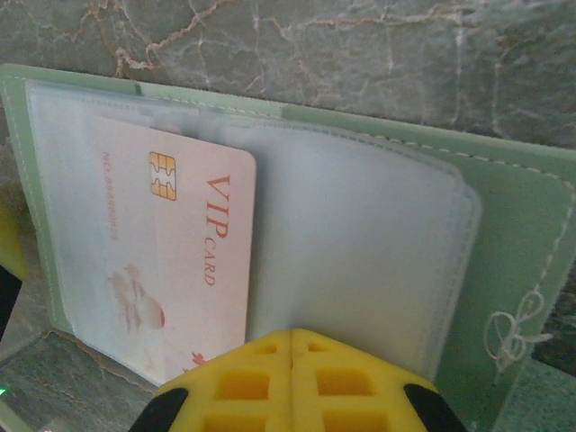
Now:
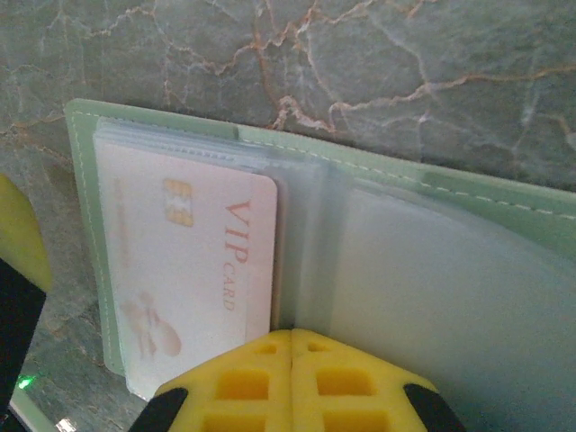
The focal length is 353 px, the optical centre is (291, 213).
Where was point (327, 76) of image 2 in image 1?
[139, 25]
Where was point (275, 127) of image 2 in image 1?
[117, 75]
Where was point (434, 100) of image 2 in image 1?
[203, 25]
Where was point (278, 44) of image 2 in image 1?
[105, 7]
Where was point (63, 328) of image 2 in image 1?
[12, 310]
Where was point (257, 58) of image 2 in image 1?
[95, 22]
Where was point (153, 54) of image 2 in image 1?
[28, 35]
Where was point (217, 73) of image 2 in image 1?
[73, 40]
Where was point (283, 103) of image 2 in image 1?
[118, 54]
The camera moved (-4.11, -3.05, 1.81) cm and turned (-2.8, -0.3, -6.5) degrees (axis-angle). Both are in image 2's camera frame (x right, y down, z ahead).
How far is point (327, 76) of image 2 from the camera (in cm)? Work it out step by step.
Same point in image 1: (139, 25)
Lens distortion: small
Corrected for the turn = (139, 25) rotated by (2.8, 0.3, 6.5) degrees = (161, -14)
Disparity in x = 161 − 327 = -166 px
Pixels from centre = 161 − 291 = -130 px
Depth = (focal length × move right − pixels from centre × move ahead) / disparity = (353 × (-4.11) − (-130) × 1.81) / (-166) = (-1450.83 − (-235.3)) / (-166) = -1215.53 / (-166) = 7.3 cm
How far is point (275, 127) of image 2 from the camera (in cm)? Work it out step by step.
Same point in image 1: (117, 75)
Lens distortion: small
Corrected for the turn = (117, 75) rotated by (2.8, 0.3, 6.5) degrees = (134, 36)
Disparity in x = 134 − 275 = -141 px
Pixels from centre = 134 − 291 = -157 px
Depth = (focal length × move right − pixels from centre × move ahead) / disparity = (353 × (-4.11) − (-157) × 1.81) / (-141) = (-1450.83 − (-284.17)) / (-141) = -1166.66 / (-141) = 8.3 cm
